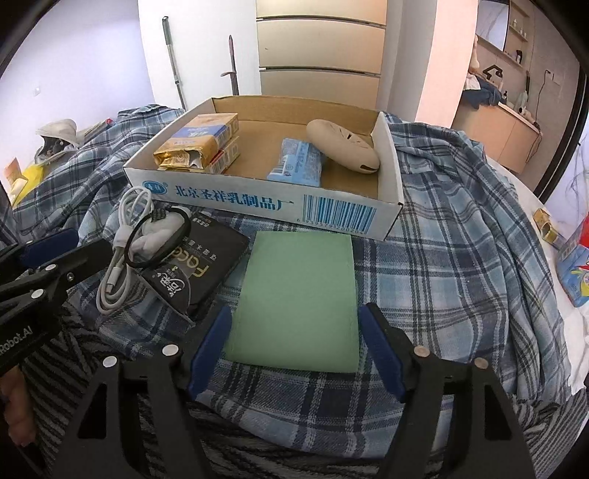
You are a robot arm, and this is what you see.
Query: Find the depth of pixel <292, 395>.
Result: 10.0 cm
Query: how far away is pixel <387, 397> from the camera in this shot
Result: 9.6 cm
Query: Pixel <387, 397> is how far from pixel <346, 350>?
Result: 3.9 cm
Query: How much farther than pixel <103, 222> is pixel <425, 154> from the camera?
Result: 6.2 cm
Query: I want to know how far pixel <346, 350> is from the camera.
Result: 10.7 cm
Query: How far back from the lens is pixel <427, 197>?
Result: 19.5 cm
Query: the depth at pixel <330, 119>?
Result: 26.0 cm
